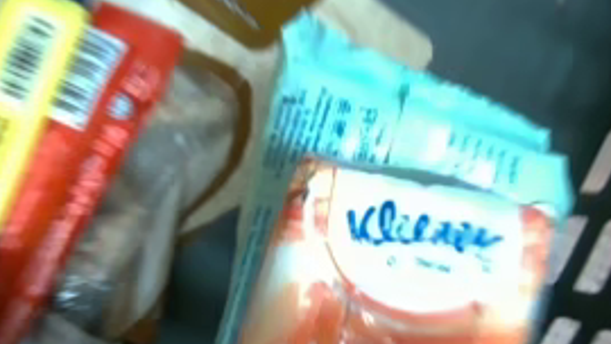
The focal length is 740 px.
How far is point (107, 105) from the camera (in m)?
0.228
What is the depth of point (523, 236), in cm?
14.5
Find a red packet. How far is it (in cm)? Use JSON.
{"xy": [130, 50], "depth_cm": 23.1}
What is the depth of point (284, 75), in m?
0.169
